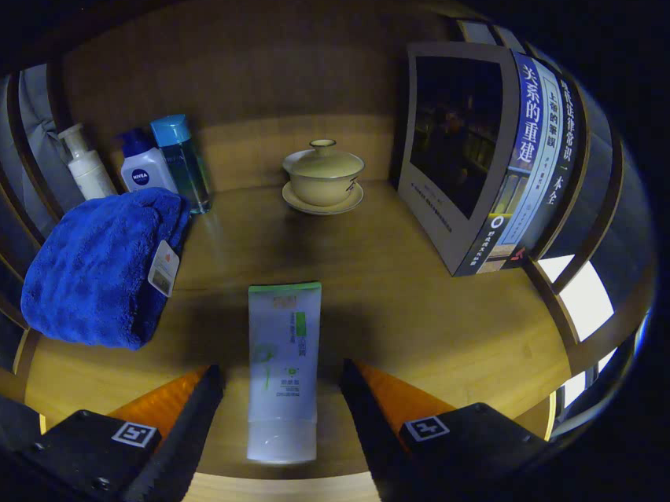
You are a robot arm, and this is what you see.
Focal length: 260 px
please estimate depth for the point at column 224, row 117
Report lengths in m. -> 0.277 m
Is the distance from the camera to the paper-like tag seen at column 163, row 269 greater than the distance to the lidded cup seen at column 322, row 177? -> no
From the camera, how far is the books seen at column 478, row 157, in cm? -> 17.9 cm
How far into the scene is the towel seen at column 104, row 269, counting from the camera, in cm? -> 14.4 cm
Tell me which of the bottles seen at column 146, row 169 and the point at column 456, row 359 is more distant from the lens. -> the bottles seen at column 146, row 169
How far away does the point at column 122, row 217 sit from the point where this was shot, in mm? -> 184 mm
